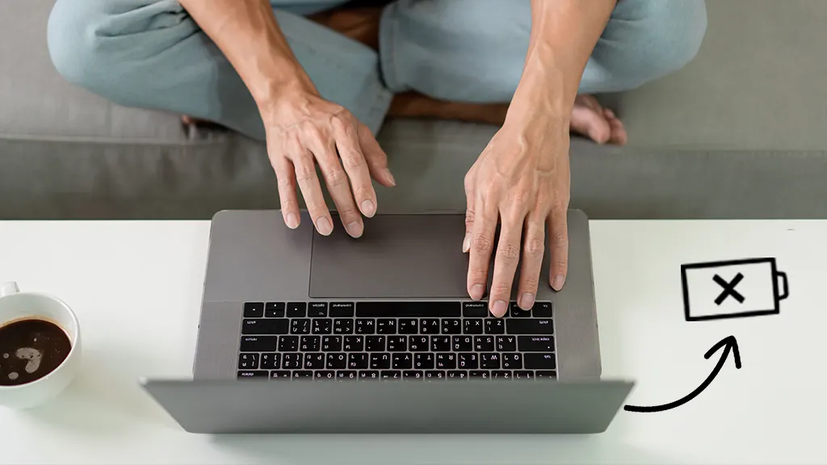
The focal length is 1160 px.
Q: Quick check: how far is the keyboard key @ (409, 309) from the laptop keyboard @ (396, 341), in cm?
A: 3.2 cm.
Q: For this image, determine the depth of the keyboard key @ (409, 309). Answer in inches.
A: 39.4 in.
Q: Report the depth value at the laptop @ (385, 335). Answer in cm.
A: 98.9 cm.
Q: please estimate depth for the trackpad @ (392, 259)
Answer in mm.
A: 1032 mm.
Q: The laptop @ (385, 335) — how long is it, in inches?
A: 14.6 in.
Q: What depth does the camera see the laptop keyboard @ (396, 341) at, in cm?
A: 98.7 cm.
